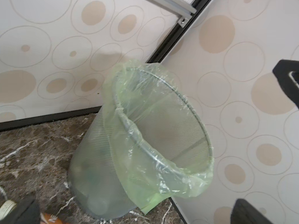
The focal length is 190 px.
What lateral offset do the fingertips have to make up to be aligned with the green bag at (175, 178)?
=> 6.4cm right
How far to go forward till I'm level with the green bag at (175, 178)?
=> approximately 15.0cm
